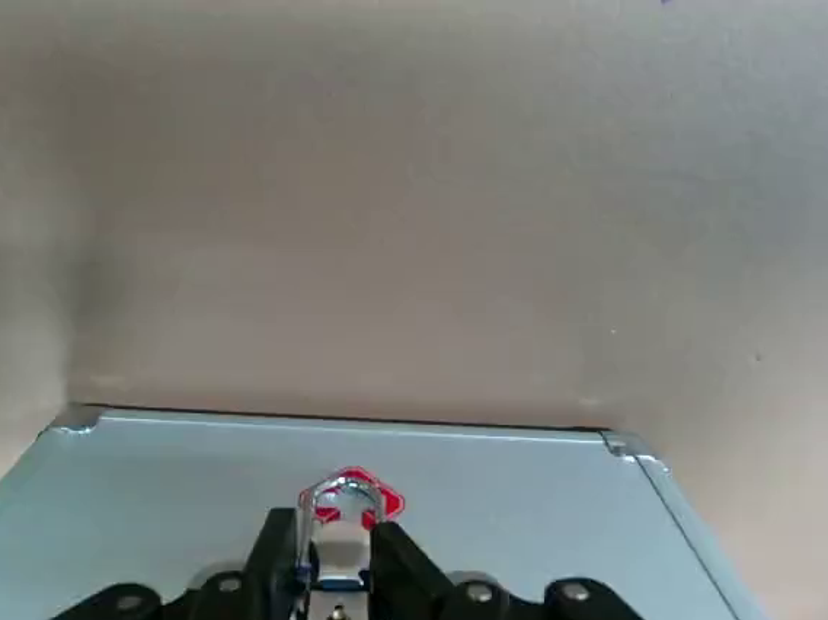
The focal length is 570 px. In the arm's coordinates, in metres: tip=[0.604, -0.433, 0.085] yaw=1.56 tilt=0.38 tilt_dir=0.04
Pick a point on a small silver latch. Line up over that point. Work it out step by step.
Small silver latch: pixel (338, 575)
Going straight down, the gripper lands at: (342, 540)
Offset right in the picture ≈ -0.001 m
Offset up in the picture ≈ -0.004 m
Picture right, in the arm's axes = (cos(yaw), sin(yaw)) = (cos(1.56), sin(1.56)) = (0.011, 1.000)
Picture up, in the arm's axes = (-sin(yaw), cos(yaw)) = (-1.000, 0.011)
Move = offset right × picture right + offset up × picture up = -0.001 × (0.011, 1.000) + (-0.004) × (-1.000, 0.011) = (0.004, -0.001) m
New position = tip + move = (0.604, -0.433) + (0.004, -0.001) = (0.608, -0.434) m
Length of the move = √(0.004² + (-0.001)²) = 0.004 m
Lined up before moving (within 0.02 m)? 0.004 < 0.02, so yes
